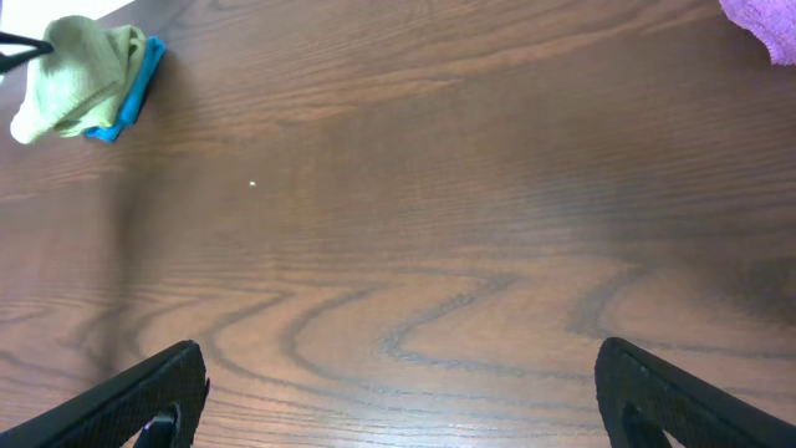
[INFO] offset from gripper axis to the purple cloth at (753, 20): Right: 0.23 m, up: 0.08 m.
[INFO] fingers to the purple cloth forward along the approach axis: 0.22 m.
